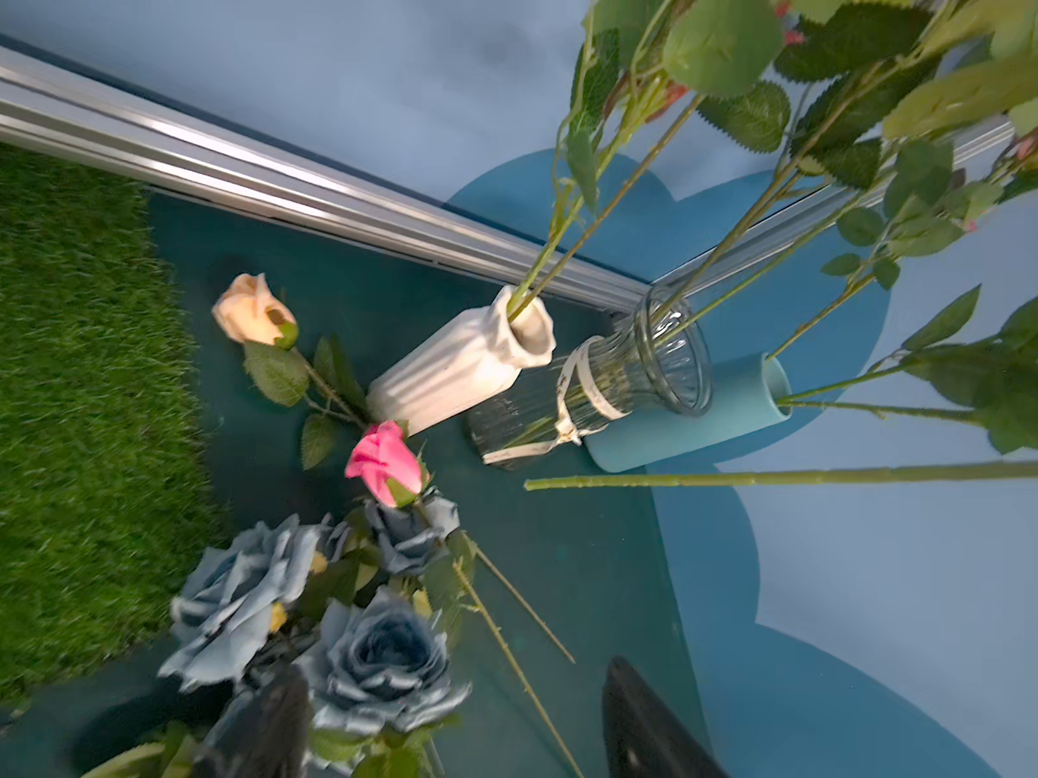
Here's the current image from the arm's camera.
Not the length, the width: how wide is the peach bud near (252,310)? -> 43 mm
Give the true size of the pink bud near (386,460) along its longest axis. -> 53 mm
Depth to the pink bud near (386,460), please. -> 290 mm
